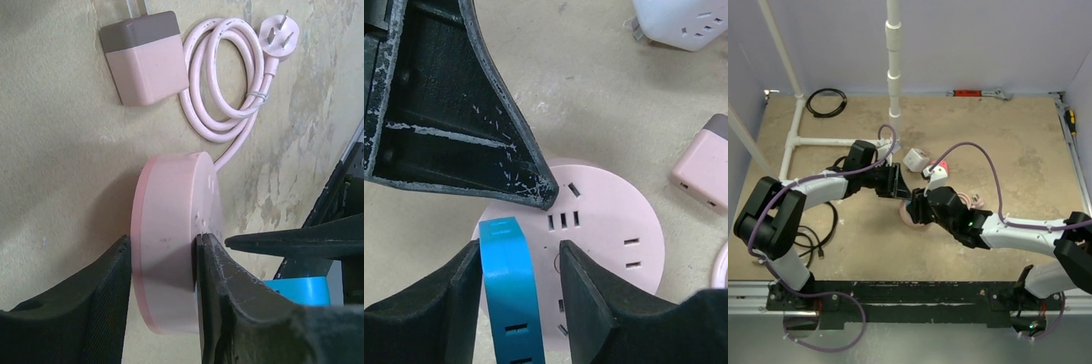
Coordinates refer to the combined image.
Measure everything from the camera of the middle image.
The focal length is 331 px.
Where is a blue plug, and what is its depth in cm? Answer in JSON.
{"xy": [506, 280], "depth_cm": 10.4}
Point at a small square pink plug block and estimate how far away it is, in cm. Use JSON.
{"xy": [726, 161], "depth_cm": 18.0}
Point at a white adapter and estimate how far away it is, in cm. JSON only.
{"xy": [691, 20], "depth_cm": 18.5}
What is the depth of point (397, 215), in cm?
26.7
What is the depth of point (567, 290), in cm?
11.6
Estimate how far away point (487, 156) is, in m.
0.133
